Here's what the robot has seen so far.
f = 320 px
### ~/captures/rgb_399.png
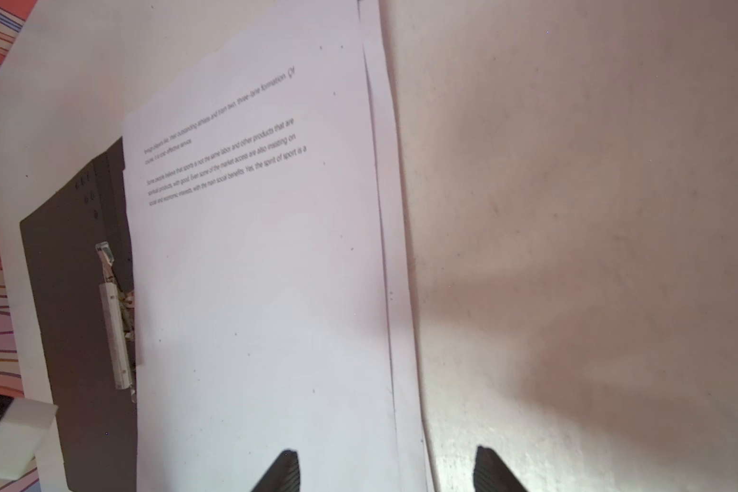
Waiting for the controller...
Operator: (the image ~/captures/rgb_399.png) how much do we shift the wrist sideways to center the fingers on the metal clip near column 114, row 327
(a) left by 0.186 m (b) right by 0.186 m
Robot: (a)
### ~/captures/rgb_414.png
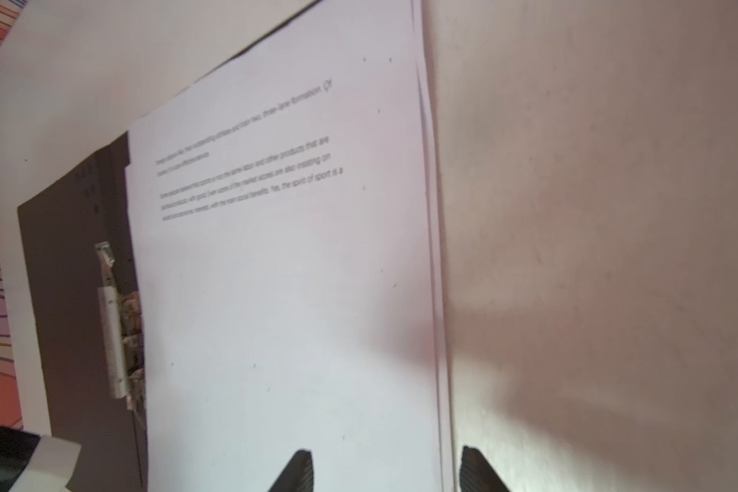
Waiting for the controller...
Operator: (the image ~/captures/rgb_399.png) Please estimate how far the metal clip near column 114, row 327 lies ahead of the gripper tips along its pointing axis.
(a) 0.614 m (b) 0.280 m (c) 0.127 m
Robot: (c)
